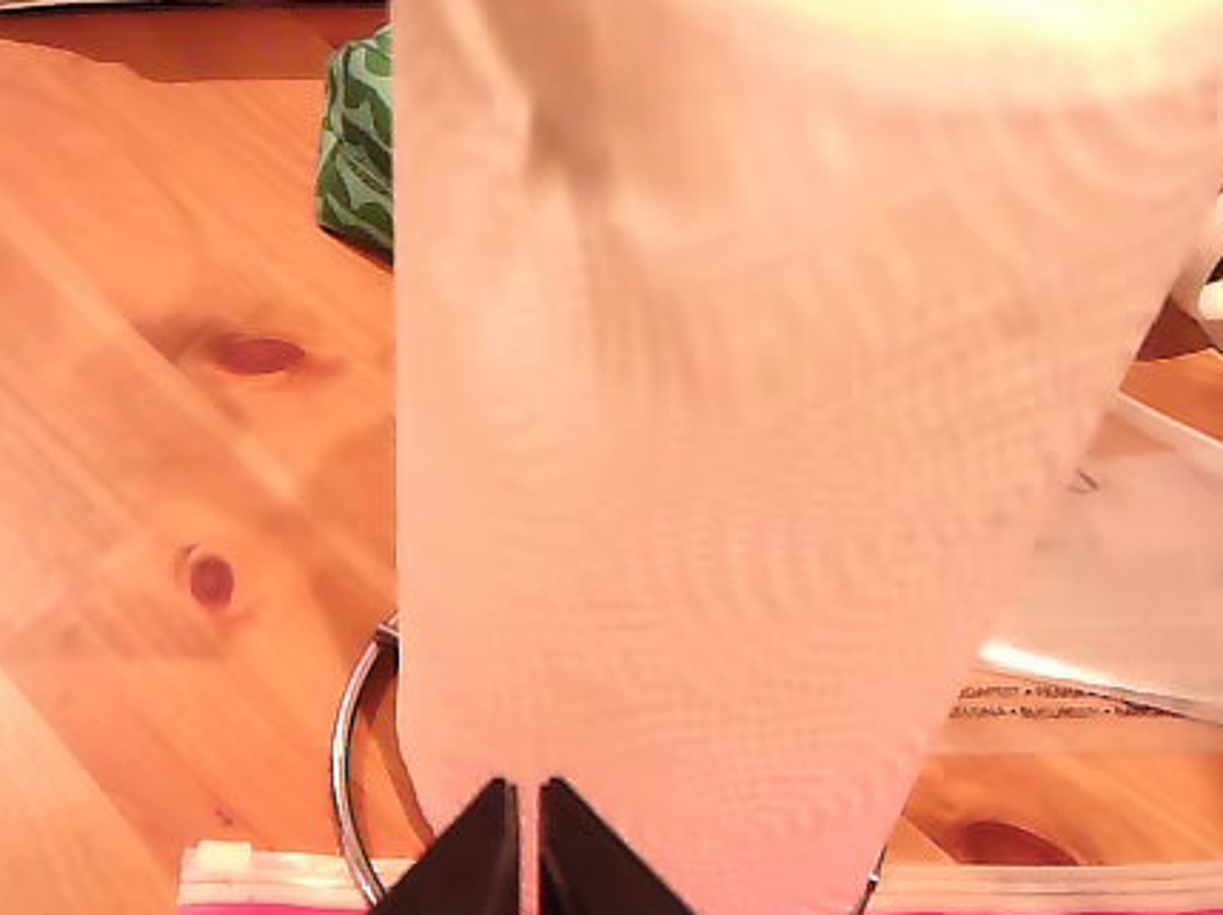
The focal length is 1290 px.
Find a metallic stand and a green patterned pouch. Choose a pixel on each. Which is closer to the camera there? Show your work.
Metallic stand: at (346, 810), depth ≈ 30.8 cm
Green patterned pouch: at (357, 115), depth ≈ 39.1 cm
Compare the depths: 30.8 < 39.1
Answer: metallic stand
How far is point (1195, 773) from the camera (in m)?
0.324
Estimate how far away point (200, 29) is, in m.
0.493
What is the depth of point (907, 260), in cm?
13.9
